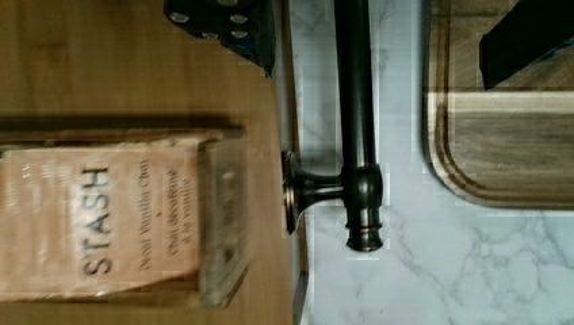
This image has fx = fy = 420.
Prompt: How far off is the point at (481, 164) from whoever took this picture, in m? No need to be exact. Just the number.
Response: 0.33

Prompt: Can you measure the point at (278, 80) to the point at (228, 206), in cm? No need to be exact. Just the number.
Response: 9

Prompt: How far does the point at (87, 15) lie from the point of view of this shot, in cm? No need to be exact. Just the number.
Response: 23

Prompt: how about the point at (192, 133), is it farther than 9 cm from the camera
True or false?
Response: true

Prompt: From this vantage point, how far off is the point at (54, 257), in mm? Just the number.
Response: 182

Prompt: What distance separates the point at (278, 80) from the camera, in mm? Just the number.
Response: 251

